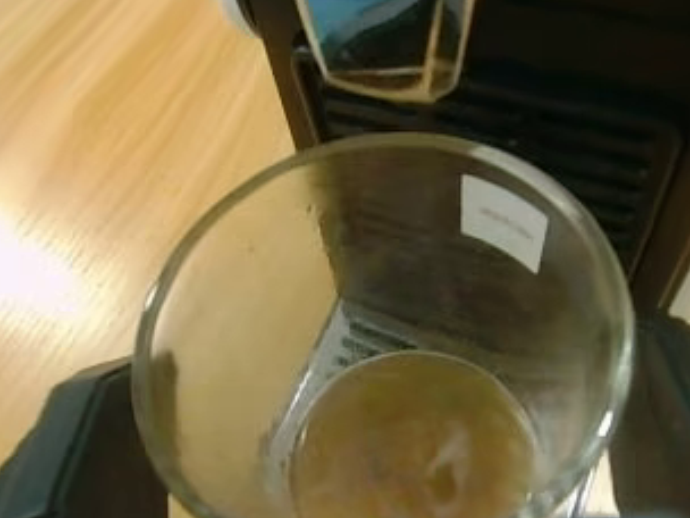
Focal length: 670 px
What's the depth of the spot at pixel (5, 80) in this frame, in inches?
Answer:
About 13.0 inches from the camera.
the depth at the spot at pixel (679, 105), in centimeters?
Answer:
It's 10.6 centimeters away.
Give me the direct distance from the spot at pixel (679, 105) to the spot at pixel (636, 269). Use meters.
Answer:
My estimate is 0.040 meters.
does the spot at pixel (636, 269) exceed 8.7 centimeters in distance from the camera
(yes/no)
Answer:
yes
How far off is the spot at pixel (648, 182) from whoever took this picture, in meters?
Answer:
The spot at pixel (648, 182) sits about 0.118 meters away.
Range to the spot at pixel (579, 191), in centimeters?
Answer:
I'd say 12.6 centimeters.
